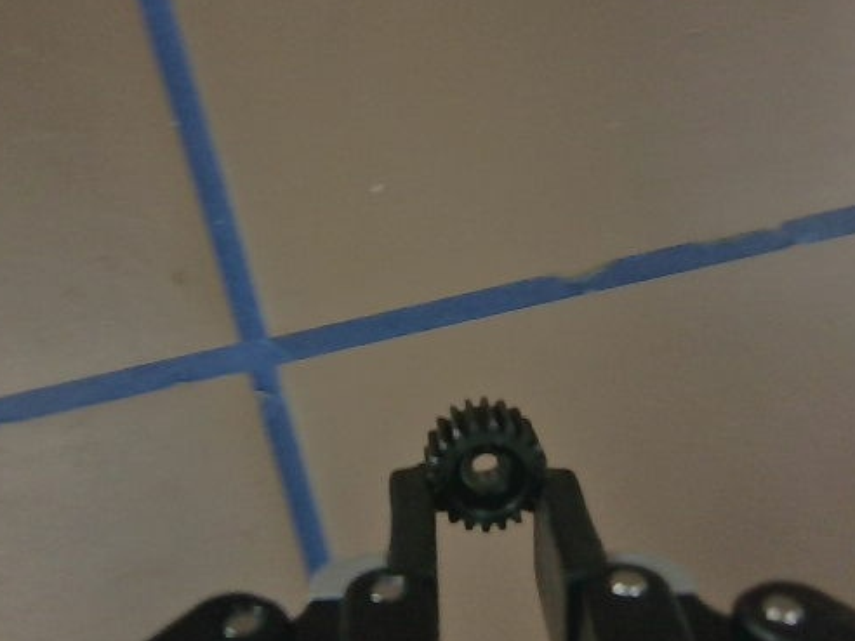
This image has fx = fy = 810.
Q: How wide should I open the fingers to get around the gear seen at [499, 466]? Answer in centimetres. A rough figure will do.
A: ~2 cm
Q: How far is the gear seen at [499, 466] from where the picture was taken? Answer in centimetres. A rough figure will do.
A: ~15 cm
